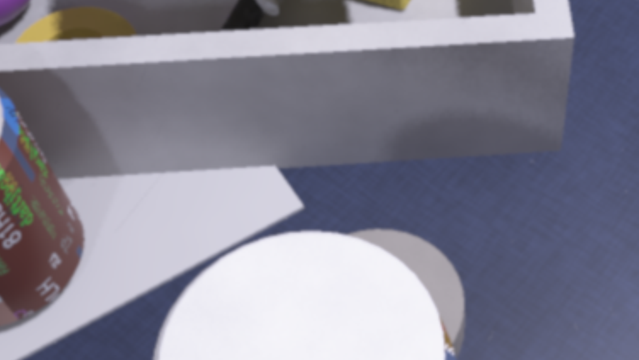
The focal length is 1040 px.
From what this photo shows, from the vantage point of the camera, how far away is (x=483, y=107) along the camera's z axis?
17.48 inches

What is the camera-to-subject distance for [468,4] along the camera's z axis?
20.55 inches

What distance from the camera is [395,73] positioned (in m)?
0.427

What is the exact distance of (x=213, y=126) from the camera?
45.7cm

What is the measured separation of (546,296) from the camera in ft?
1.399
